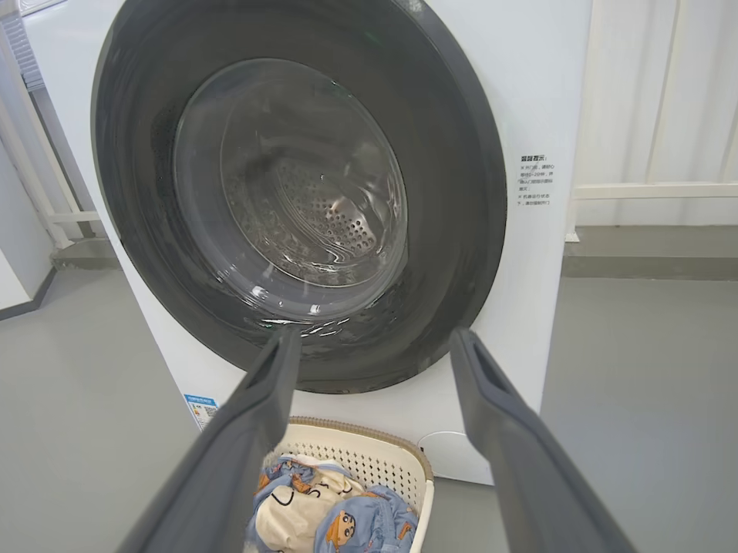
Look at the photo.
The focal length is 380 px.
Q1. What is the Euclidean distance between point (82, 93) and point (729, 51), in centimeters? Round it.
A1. About 130 cm.

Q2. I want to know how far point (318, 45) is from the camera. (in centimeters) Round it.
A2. It's 31 cm away.

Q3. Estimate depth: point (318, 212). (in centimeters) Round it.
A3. It's 46 cm away.

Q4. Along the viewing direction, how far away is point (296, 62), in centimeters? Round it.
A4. It's 34 cm away.

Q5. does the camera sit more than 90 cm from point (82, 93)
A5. No.

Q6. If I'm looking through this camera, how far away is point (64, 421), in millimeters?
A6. Estimated at 815 mm.

